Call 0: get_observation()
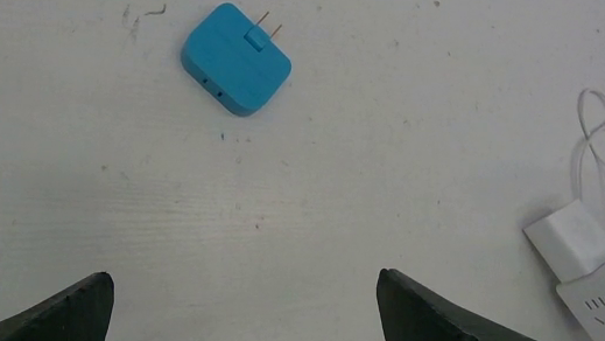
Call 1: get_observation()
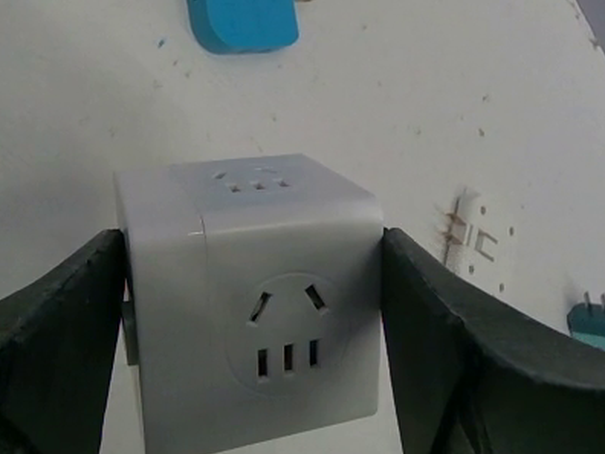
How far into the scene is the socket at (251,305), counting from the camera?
around 0.129 metres
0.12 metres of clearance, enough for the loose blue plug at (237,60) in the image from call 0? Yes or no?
yes
